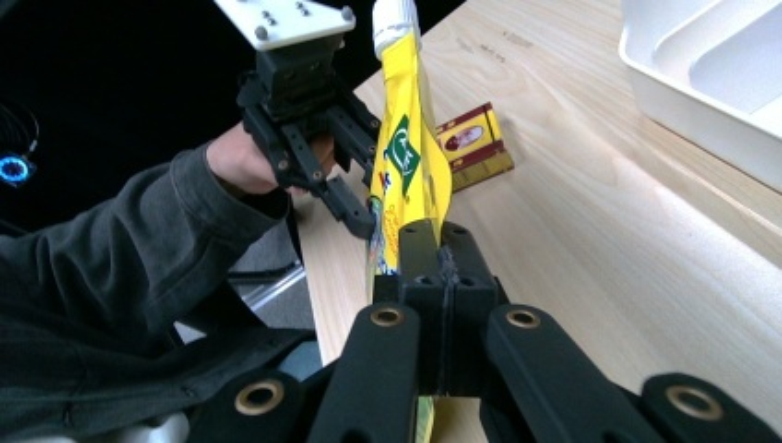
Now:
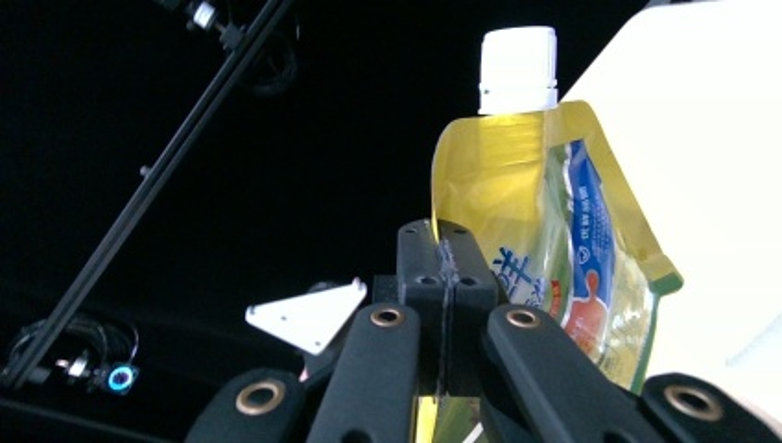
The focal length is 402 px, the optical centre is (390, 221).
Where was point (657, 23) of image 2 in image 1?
out of view
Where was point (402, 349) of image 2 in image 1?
on the gripper
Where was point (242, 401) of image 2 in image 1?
on the gripper
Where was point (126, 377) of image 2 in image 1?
[20, 170]
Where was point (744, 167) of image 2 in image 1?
out of view
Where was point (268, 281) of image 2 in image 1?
[204, 104]
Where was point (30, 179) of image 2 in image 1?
out of view
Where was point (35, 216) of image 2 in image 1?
out of view
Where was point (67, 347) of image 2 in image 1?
out of view
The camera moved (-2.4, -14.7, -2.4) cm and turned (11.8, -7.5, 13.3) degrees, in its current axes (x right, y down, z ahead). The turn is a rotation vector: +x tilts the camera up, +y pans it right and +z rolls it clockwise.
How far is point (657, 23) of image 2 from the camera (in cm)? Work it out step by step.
Same point in image 1: out of view, so can't triangulate
Depth ≈ 47.6 cm
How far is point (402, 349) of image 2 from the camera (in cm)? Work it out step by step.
Same point in image 1: it moves with the camera, so can't triangulate
Depth ≈ 6.5 cm
